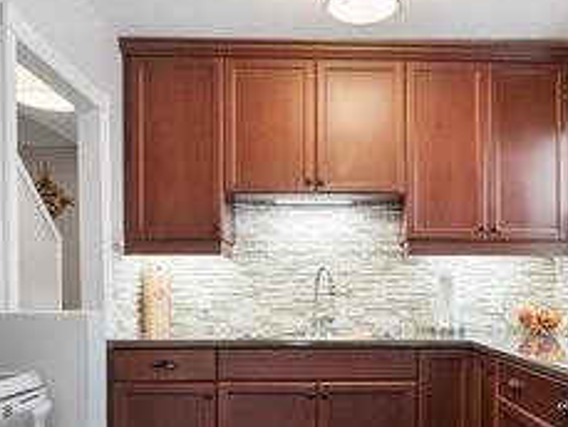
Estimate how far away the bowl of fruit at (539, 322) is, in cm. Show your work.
Edge pixels: (515, 318), (563, 323)
Physical size ≈ 23.8 cm
Size in the image = √((563 − 515)² + (323 − 318)²) = 48 px
Focal length ≈ 610 px
Distance from the camera = focal length × physical size / size in the image = 610 × 23.8 / 48 = 302.5 cm
